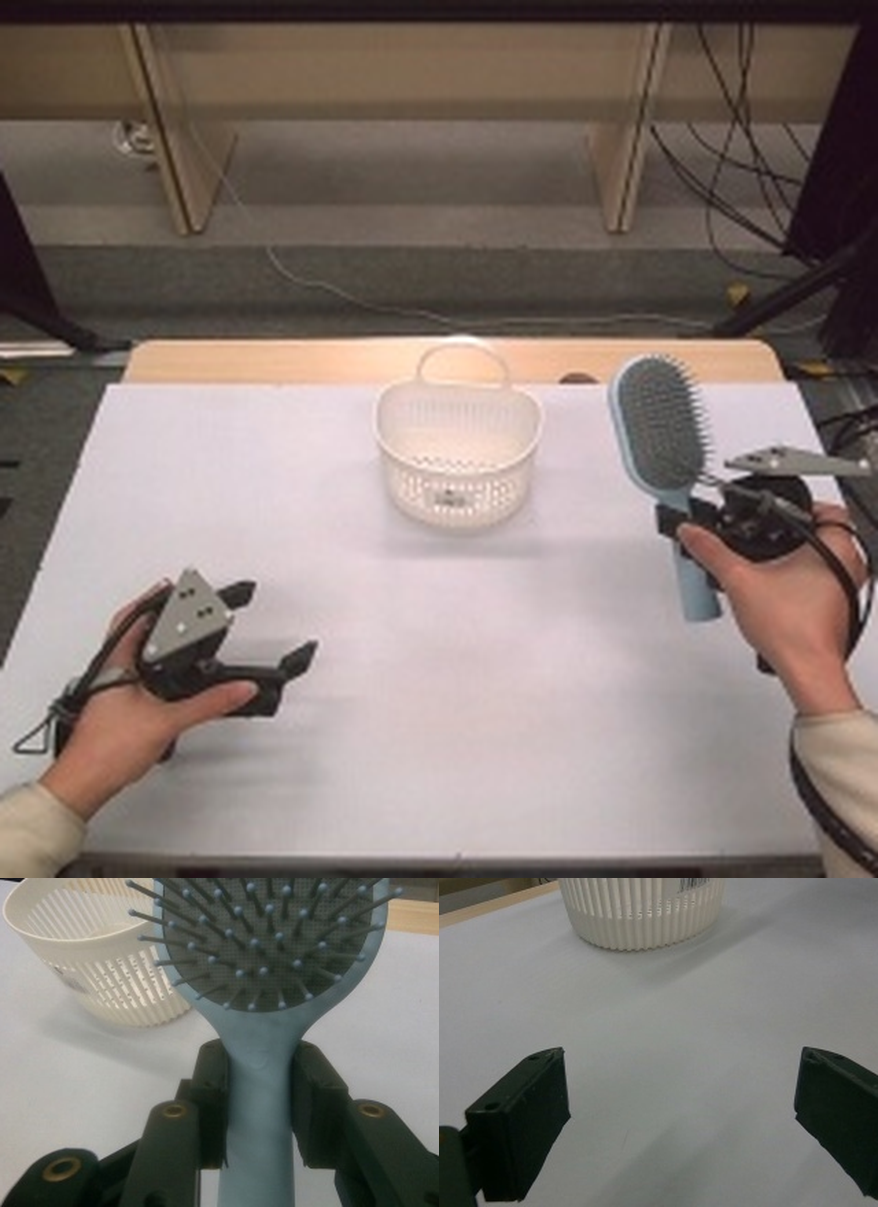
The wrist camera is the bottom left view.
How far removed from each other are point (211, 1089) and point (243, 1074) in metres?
0.018

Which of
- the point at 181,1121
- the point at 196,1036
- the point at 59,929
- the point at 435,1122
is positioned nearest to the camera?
the point at 181,1121

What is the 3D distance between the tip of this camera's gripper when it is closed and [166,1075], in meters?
0.147

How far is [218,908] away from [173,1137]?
6.0 centimetres

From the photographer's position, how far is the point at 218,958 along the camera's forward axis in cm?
8.4

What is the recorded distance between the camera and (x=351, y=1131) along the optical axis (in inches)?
2.58

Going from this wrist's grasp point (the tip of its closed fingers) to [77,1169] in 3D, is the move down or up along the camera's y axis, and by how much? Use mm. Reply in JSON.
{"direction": "down", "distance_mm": 18}

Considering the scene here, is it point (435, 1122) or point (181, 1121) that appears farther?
point (435, 1122)

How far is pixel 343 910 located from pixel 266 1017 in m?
0.035

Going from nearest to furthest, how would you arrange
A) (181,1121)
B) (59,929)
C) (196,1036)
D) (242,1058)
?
(181,1121), (242,1058), (196,1036), (59,929)

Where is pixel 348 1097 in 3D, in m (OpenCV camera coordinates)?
(0.032, 0.014, 0.072)

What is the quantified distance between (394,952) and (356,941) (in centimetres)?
25.7

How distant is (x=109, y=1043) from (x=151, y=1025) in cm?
4.2

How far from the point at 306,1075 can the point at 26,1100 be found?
259 mm

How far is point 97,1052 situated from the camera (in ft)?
0.892

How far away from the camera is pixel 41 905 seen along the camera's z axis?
0.275m

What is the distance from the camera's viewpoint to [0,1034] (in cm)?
30.6

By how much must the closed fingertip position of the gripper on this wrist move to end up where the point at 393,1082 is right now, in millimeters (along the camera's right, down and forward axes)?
(114, 23, 100)

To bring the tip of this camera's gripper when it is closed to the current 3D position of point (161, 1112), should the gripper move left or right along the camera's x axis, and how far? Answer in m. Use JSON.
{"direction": "left", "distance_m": 0.026}

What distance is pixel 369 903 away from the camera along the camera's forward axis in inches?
3.01

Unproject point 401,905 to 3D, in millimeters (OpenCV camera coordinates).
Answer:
(229, -172, 364)

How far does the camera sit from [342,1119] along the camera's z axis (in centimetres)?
7.2

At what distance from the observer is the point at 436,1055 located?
8.64 inches

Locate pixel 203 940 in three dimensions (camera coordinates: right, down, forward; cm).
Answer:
(-0.4, -2.9, 8.4)

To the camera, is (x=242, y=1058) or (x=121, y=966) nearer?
(x=242, y=1058)

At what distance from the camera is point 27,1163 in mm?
222

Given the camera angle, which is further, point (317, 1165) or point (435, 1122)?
point (435, 1122)
